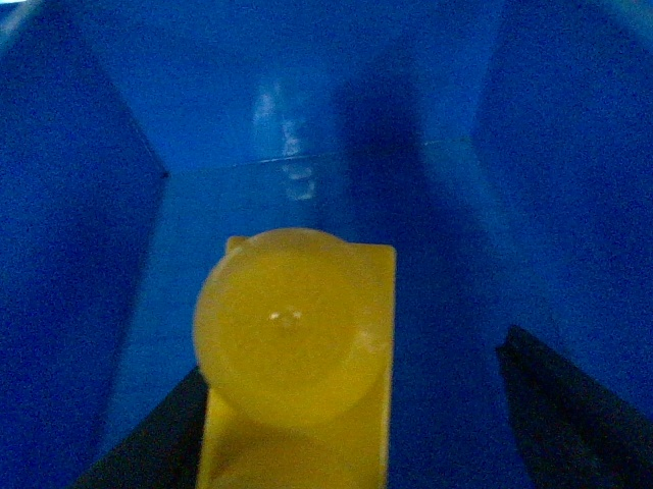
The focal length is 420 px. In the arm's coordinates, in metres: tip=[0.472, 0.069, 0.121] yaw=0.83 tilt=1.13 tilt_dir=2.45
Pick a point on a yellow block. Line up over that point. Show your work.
Yellow block: at (296, 357)
Spot straight below the gripper: (371, 345)
Gap right in the picture ≈ -0.011 m
Gap up in the picture ≈ -0.015 m
Picture right, in the arm's axes = (cos(yaw), sin(yaw)) = (cos(0.83), sin(0.83)) = (0.675, 0.738)
Picture up, in the arm's axes = (-sin(yaw), cos(yaw)) = (-0.738, 0.675)
Move = gap right × picture right + gap up × picture up = -0.011 × (0.675, 0.738) + (-0.015) × (-0.738, 0.675) = (0.004, -0.018) m
Target = tip + move = (0.472, 0.069) + (0.004, -0.018) = (0.476, 0.051) m
Distance to move = √(0.004² + (-0.018)²) = 0.018 m
Lined up before the move (within 0.02 m)? 0.018 < 0.02, so yes
